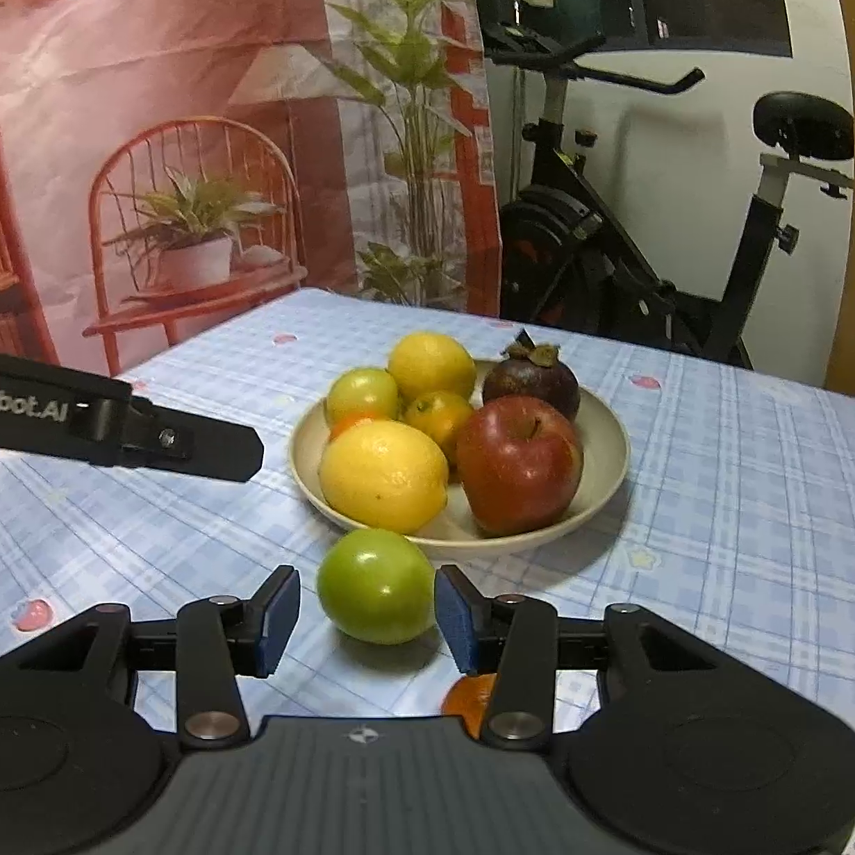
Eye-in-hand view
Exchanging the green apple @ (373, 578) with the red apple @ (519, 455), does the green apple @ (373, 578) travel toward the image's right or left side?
Right
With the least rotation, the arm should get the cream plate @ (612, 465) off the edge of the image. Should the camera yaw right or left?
Left
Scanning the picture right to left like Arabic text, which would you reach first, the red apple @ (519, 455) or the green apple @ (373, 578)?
The red apple
